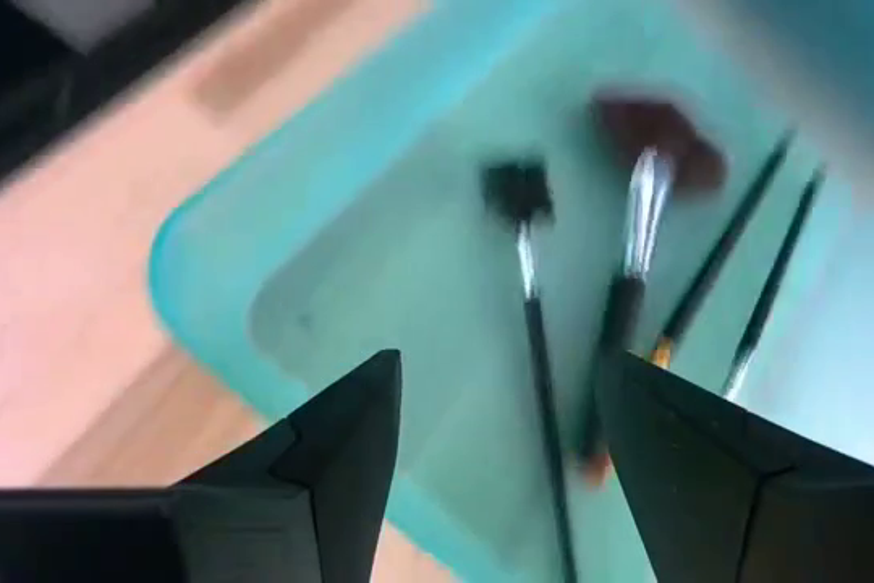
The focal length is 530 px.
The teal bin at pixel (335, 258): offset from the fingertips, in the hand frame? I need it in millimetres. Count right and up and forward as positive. -50, +6, +65
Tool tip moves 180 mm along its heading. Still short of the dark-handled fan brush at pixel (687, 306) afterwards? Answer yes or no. no
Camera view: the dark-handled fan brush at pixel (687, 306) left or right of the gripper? right
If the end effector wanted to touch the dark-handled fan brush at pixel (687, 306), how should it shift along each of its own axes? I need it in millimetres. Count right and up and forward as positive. +78, -24, +98
